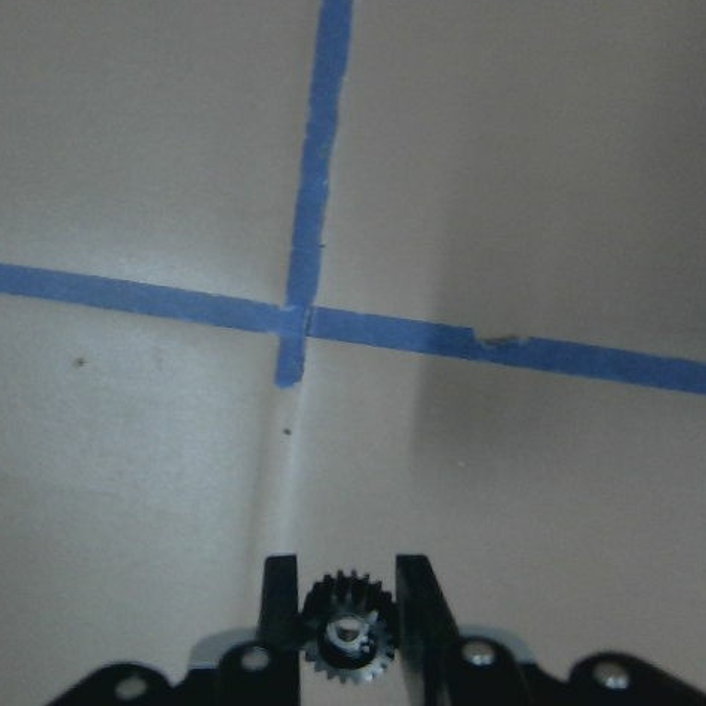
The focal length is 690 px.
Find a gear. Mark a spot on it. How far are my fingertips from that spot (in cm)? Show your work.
Where the fingertips would meet: at (345, 598), depth ≈ 16.0 cm
Gear: at (349, 620), depth ≈ 13.9 cm
Forward = object depth - fingertip depth = 13.9 - 16.0 = -2.1 cm
Right of the fingertips ≈ -0.1 cm
Down from the fingertips ≈ -0.3 cm
Straight-line distance = sqrt(forward^2 + right^2 + down^2) = sqrt((-2.1)^2 + (-0.1)^2 + (-0.3)^2) = 2.1 cm
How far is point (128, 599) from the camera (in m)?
0.244
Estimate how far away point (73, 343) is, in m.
0.230
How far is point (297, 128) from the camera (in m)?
0.210
